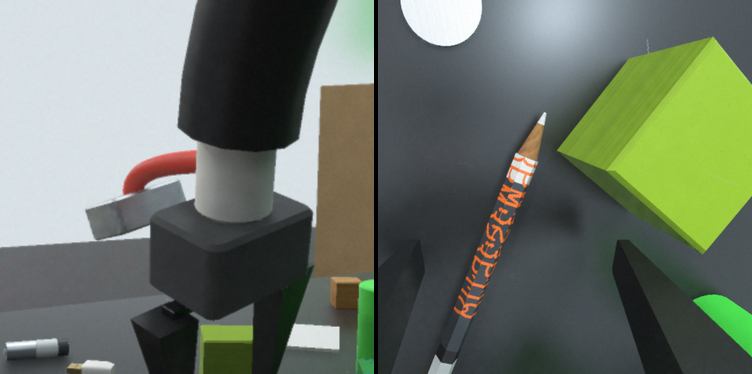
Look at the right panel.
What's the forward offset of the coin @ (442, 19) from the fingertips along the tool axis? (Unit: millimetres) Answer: 25 mm
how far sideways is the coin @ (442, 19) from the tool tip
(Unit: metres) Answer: Left by 0.024 m
